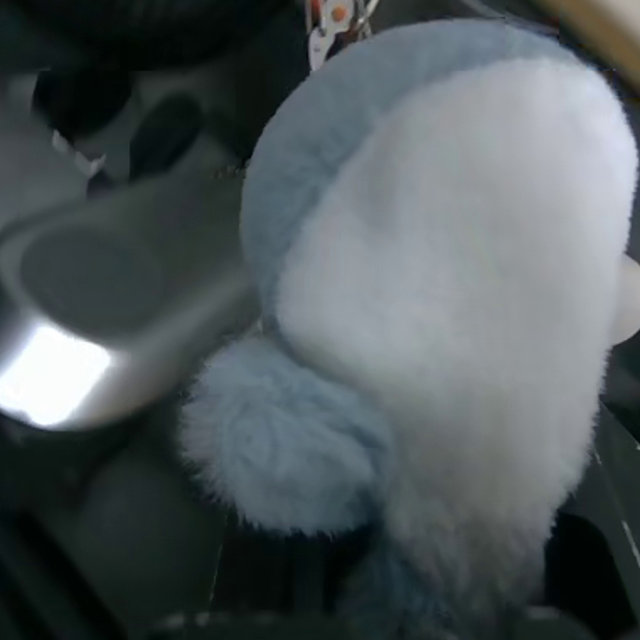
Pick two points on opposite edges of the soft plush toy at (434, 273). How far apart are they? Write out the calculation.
Actual span ≈ 5.2 cm
Opposite edges: (333, 532), (531, 27)
Span in pixels = √((531 − 333)² + (532 − 27)²) = 542 px
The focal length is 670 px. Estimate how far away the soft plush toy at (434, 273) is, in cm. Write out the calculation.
Distance from the camera = focal length × actual span ÷ span in pixels = 670 × 5.2 ÷ 542 = 6.4 cm
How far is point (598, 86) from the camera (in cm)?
6.4
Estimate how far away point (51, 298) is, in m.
0.24
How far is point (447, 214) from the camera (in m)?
0.06
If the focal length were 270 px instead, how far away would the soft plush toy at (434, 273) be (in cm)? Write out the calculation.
Distance from the camera = focal length × actual span ÷ span in pixels = 270 × 5.2 ÷ 542 = 2.6 cm
